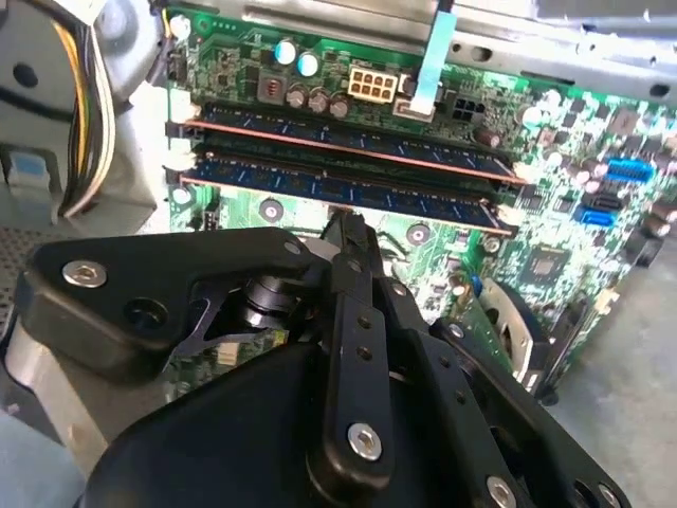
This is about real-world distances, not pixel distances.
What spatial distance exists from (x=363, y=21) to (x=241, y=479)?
0.584 ft

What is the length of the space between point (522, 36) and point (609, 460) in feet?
0.731

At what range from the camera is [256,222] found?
0.689 ft

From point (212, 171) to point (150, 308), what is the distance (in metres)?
0.110

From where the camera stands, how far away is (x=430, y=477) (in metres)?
0.069

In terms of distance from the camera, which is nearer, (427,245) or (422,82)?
(422,82)

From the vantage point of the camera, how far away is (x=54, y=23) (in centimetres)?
16.2

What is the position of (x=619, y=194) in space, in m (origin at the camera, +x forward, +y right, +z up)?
(0.203, 0.138, 0.029)

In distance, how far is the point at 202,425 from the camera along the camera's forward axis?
0.197 ft

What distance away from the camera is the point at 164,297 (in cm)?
7.3

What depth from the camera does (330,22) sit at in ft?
0.575

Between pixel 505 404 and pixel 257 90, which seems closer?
pixel 505 404

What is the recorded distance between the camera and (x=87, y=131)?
0.601 feet

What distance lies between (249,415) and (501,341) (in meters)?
0.148

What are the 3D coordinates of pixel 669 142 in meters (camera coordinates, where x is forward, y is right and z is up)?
(0.188, 0.151, 0.050)

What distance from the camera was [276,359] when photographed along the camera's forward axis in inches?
3.13

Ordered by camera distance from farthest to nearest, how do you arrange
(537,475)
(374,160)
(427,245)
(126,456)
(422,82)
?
(427,245)
(374,160)
(422,82)
(537,475)
(126,456)

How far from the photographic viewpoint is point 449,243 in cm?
21.6

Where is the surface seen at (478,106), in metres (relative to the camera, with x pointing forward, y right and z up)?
(0.173, 0.059, 0.061)

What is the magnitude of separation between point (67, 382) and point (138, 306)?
1.5 centimetres

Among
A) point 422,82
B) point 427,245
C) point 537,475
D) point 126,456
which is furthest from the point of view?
point 427,245

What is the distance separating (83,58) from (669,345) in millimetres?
295

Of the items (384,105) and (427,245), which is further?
(427,245)
